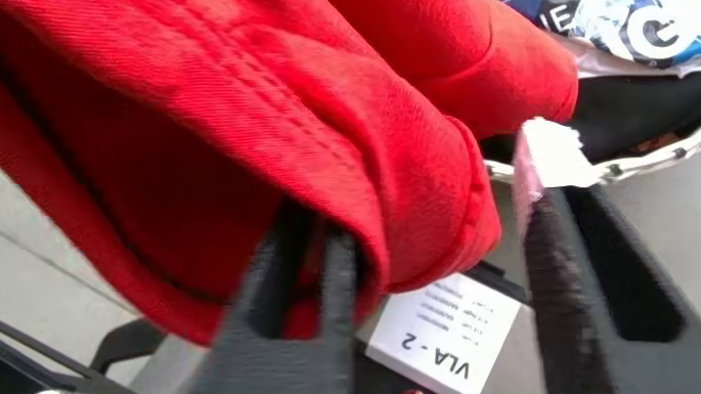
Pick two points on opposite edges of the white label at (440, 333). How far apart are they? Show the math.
Real size ≈ 9.8 cm
Endpoints: (417, 381), (469, 277)
Apparent size = sqrt((469 - 417)^2 + (381 - 277)^2) = 116 px
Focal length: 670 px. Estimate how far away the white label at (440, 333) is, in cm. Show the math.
Distance from the camera = focal length * real size / apparent size = 670 * 9.8 / 116 = 56.6 cm
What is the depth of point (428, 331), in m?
0.557
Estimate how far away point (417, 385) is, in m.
0.559
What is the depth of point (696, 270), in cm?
75.2
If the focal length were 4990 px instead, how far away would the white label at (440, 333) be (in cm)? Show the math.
Distance from the camera = focal length * real size / apparent size = 4990 * 9.8 / 116 = 421.6 cm
